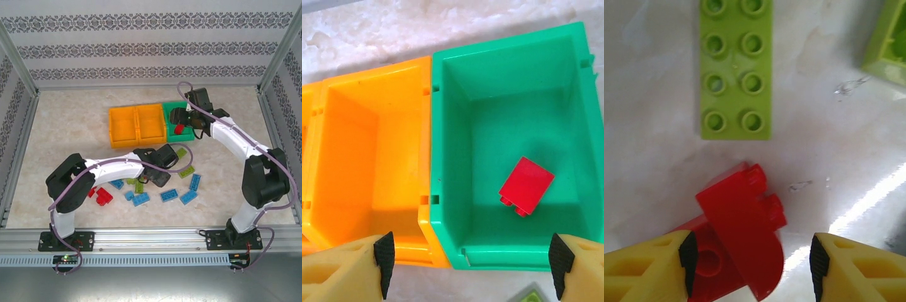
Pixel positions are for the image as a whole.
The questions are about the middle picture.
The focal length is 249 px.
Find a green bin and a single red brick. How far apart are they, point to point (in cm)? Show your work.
Green bin: at (519, 82), depth ≈ 23.9 cm
Single red brick: at (526, 186), depth ≈ 20.6 cm
Gap across the image ≈ 9.7 cm
Depth gap = 23.9 − 20.6 = 3.3 cm
Total distance = √(gap across the image² + depth gap²) = √(9.7² + 3.3²) = 10.2 cm
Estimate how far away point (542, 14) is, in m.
0.276
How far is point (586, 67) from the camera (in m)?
0.170
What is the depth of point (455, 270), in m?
0.242
